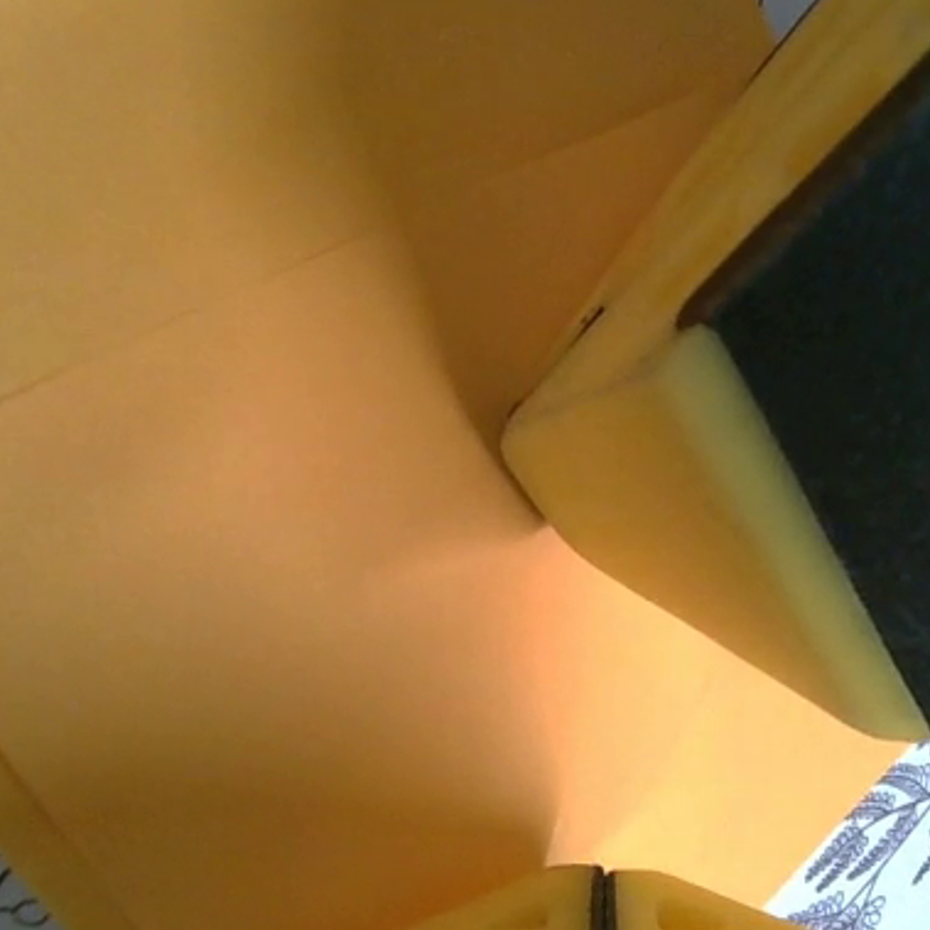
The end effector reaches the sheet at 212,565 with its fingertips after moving 3.1cm to the left, 3.9cm up and 0.2cm back.
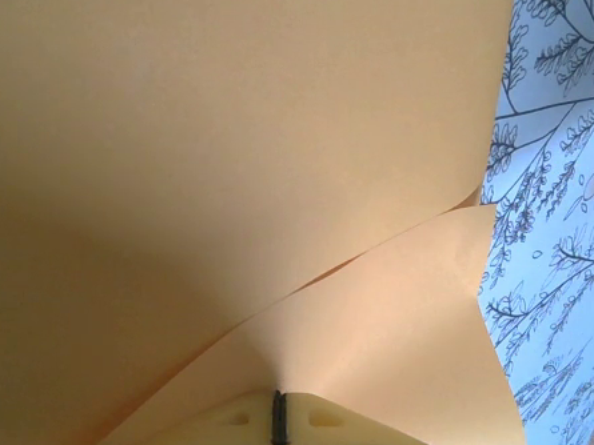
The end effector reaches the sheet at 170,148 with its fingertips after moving 1.4cm to the left, 5.3cm up and 0.8cm back.
